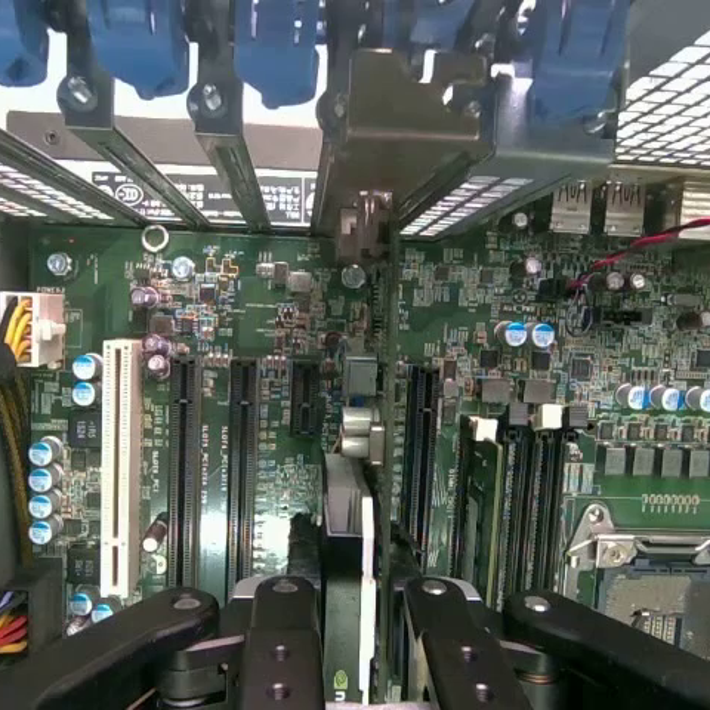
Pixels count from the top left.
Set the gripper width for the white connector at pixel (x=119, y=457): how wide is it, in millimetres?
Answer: 13 millimetres
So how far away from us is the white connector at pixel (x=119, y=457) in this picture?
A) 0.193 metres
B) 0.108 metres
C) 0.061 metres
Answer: A) 0.193 metres
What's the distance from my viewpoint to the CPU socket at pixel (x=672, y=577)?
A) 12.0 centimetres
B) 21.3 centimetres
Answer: B) 21.3 centimetres
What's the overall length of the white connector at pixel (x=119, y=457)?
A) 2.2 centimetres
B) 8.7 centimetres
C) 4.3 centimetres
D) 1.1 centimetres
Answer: B) 8.7 centimetres
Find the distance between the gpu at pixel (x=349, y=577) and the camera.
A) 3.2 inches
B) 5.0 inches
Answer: B) 5.0 inches
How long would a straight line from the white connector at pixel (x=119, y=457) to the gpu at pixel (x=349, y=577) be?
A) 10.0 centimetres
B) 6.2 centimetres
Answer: A) 10.0 centimetres
